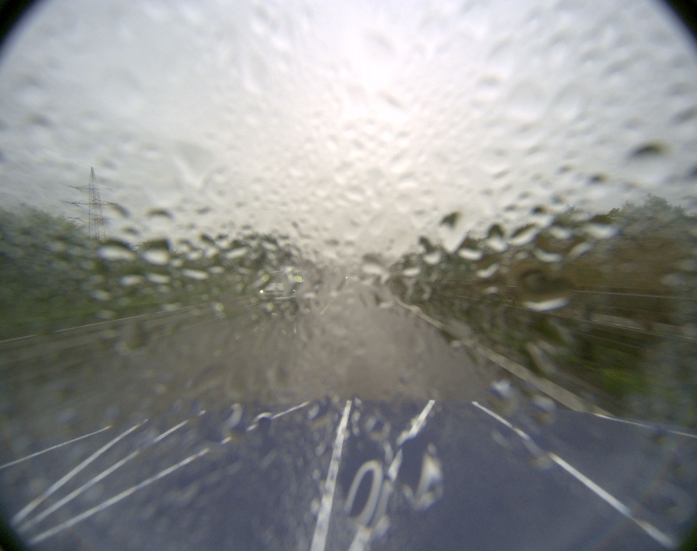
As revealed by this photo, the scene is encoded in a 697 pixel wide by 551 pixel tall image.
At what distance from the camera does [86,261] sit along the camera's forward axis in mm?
15624

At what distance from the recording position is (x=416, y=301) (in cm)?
1244

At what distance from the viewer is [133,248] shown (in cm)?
2392

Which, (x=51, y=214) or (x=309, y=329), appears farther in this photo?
(x=51, y=214)

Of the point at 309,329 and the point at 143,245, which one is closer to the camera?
the point at 309,329

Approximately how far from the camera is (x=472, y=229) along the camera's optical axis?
7152 centimetres

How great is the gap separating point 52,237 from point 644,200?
5470cm

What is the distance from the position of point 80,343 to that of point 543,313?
1388 cm

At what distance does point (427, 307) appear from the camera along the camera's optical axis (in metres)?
10.5

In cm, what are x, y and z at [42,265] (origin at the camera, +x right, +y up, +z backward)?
(-1811, 75, -1439)

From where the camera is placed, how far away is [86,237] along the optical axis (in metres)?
16.2

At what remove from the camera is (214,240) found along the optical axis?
1560 inches

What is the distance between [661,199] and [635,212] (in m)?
4.01

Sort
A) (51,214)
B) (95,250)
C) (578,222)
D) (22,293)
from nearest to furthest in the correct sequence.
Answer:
(22,293)
(51,214)
(95,250)
(578,222)

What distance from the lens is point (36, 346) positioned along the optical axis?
6.73 meters

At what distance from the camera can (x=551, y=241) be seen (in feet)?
134

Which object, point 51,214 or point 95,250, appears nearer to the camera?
point 51,214

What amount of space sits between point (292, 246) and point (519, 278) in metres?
74.2

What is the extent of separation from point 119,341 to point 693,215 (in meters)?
43.8

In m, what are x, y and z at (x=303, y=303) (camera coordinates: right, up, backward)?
(-2.53, -1.39, -13.49)

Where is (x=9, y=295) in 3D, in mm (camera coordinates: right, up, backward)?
(-17565, -899, -12632)

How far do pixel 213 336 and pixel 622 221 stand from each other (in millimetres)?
42641

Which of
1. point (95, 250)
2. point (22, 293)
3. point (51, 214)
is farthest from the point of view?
point (95, 250)
